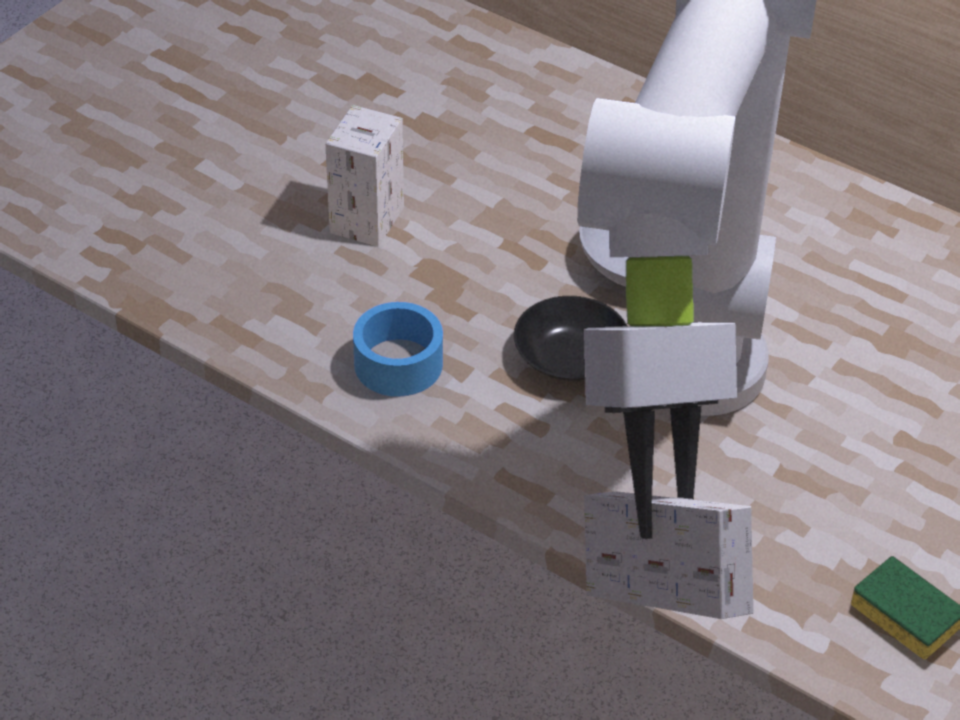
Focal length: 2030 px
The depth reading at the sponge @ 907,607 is 1.94 metres.
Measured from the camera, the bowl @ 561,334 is 2.23 metres away.
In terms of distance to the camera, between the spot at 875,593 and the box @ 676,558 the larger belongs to the spot at 875,593.
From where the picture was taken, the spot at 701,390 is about 1.69 metres away.
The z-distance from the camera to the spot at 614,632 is 2.97 metres.
